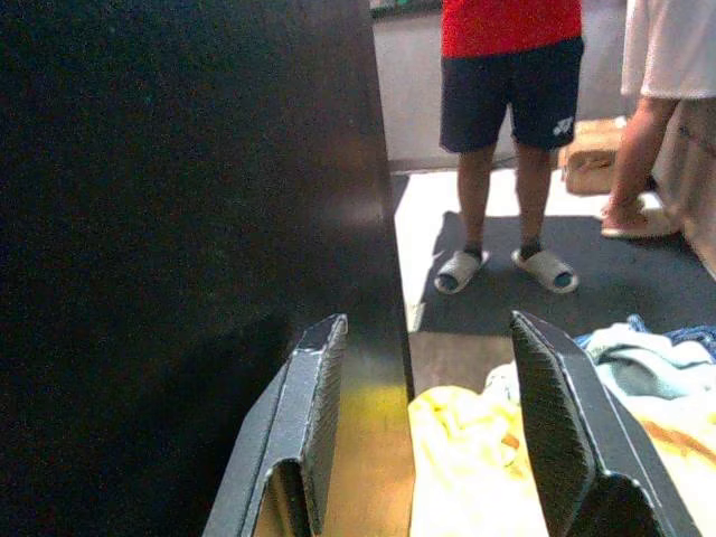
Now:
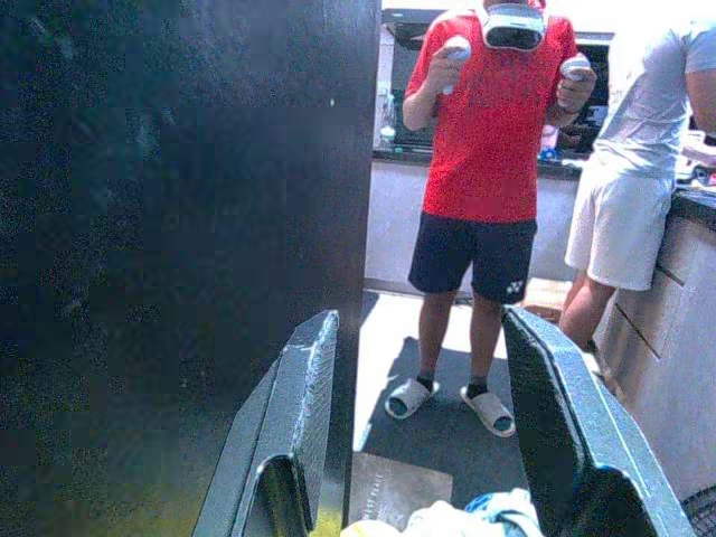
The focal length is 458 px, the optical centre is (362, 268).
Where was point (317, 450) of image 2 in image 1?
on the gripper
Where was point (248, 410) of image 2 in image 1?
on the gripper
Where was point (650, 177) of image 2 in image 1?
out of view
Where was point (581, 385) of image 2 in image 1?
on the gripper
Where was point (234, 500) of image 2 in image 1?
on the gripper
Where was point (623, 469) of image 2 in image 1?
on the gripper
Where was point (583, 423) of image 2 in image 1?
on the gripper
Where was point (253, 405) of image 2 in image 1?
on the gripper
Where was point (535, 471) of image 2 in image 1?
on the gripper
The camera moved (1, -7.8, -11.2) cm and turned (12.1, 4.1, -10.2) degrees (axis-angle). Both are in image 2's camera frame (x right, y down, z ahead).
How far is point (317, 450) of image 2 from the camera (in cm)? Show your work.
Match in image 1: it moves with the camera, so can't triangulate
Estimated depth ≈ 8.2 cm
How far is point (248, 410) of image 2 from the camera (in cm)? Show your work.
Match in image 1: it moves with the camera, so can't triangulate
Estimated depth ≈ 8.1 cm
